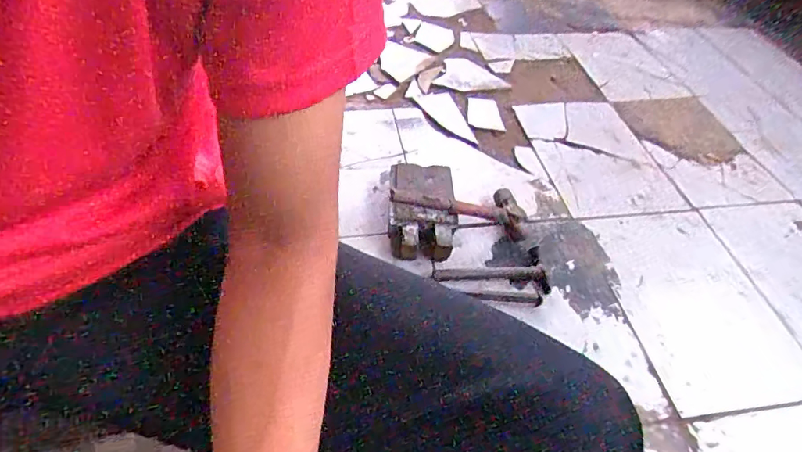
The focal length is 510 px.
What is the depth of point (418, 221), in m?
0.923
